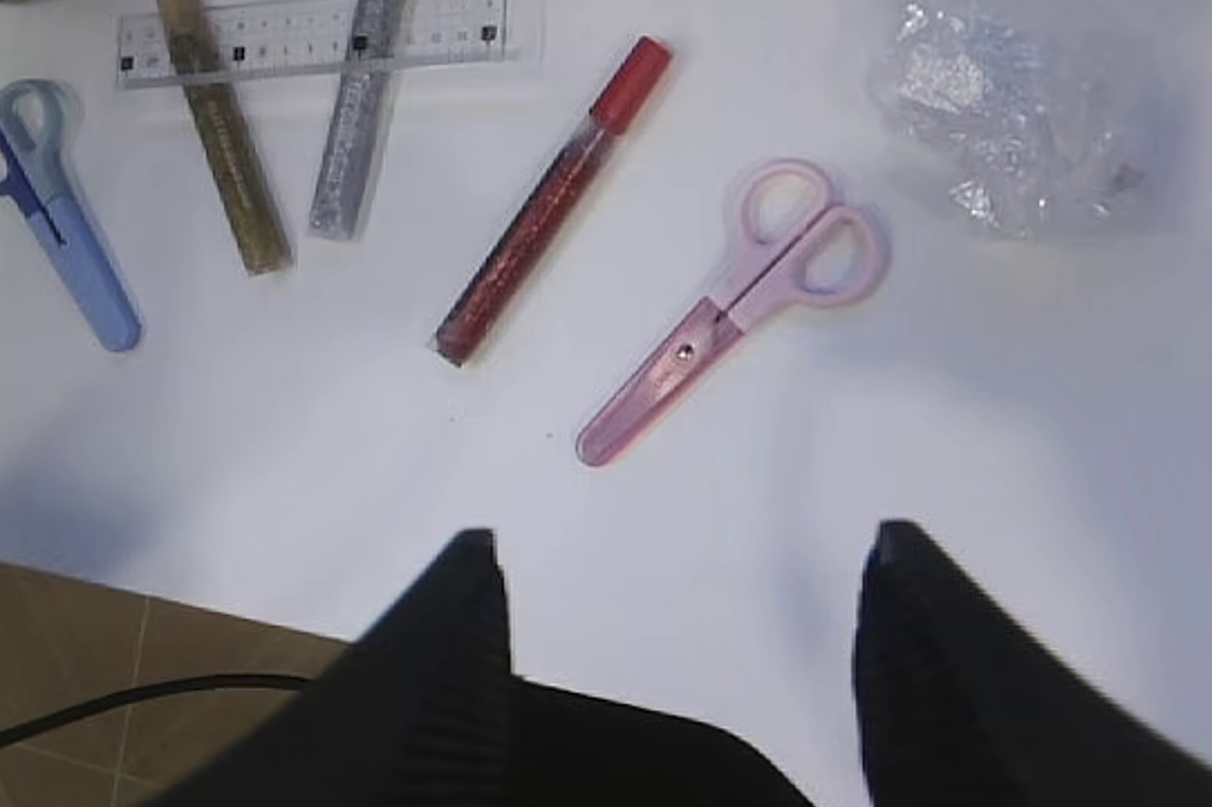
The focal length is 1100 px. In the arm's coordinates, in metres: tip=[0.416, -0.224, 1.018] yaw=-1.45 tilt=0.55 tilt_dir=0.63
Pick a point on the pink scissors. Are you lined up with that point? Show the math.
Pink scissors: at (762, 279)
Going straight down, the gripper lands at: (873, 436)
Offset right in the picture ≈ -0.035 m
Offset up in the picture ≈ 0.051 m
Picture right, in the arm's axes = (cos(yaw), sin(yaw)) = (cos(-1.45), sin(-1.45)) = (0.121, -0.993)
Picture up, in the arm's axes = (-sin(yaw), cos(yaw)) = (0.993, 0.121)
Move = offset right · picture right + offset up · picture up = -0.035 · (0.121, -0.993) + 0.051 · (0.993, 0.121) = (0.046, 0.041) m
New position = tip + move = (0.416, -0.224) + (0.046, 0.041) = (0.462, -0.183) m
Distance to move = √(0.046² + 0.041²) = 0.062 m
Lined up (within 0.02 m)? 0.062 ≥ 0.02, so no
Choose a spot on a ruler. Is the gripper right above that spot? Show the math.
Ruler: at (480, 21)
Going straight down, the gripper lands at: (873, 436)
Offset right in the picture ≈ -0.135 m
Offset up in the picture ≈ 0.144 m
Picture right, in the arm's axes = (cos(yaw), sin(yaw)) = (cos(-1.45), sin(-1.45)) = (0.121, -0.993)
Picture up, in the arm's axes = (-sin(yaw), cos(yaw)) = (0.993, 0.121)
Move = offset right · picture right + offset up · picture up = -0.135 · (0.121, -0.993) + 0.144 · (0.993, 0.121) = (0.127, 0.151) m
New position = tip + move = (0.416, -0.224) + (0.127, 0.151) = (0.543, -0.073) m
Distance to move = √(0.127² + 0.151²) = 0.197 m
Lined up (within 0.02 m)? 0.197 ≥ 0.02, so no
